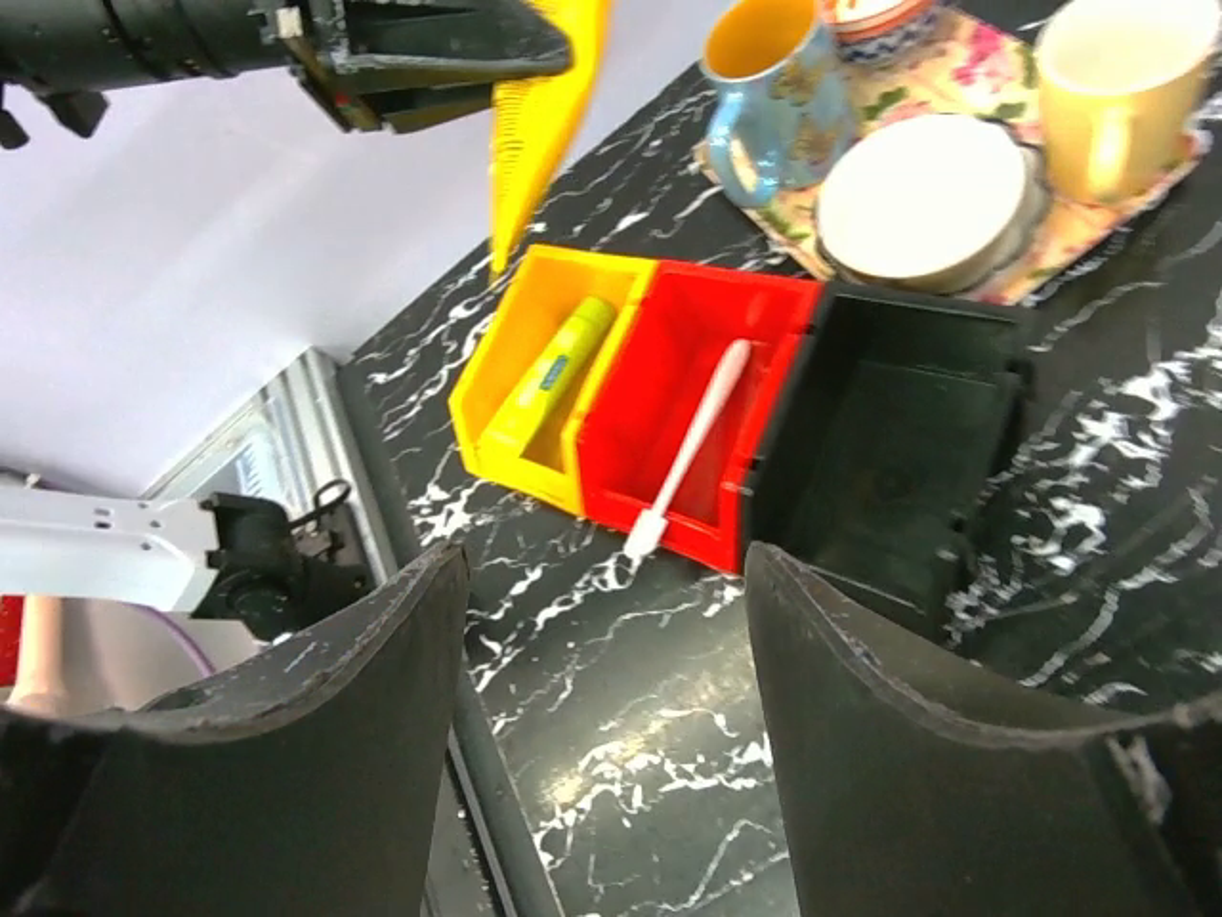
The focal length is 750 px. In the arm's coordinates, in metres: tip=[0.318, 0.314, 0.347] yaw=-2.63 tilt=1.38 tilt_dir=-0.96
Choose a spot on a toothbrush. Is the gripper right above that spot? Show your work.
Toothbrush: at (646, 533)
Where the gripper would land: (878, 751)
Gap right in the picture ~ -0.111 m
Gap up in the picture ~ 0.129 m
Picture right, in the arm's axes = (cos(yaw), sin(yaw)) = (cos(-2.63), sin(-2.63)) = (-0.872, -0.490)
Picture up, in the arm's axes = (-sin(yaw), cos(yaw)) = (0.490, -0.872)
Move = gap right * picture right + gap up * picture up = -0.111 * (-0.872, -0.490) + 0.129 * (0.490, -0.872) = (0.160, -0.058) m
Goal = tip + move = (0.318, 0.314) + (0.160, -0.058) = (0.478, 0.256) m
Distance to move = sqrt(0.160**2 + (-0.058)**2) = 0.170 m
Lined up (within 0.02 m)? 0.170 >= 0.02, so no
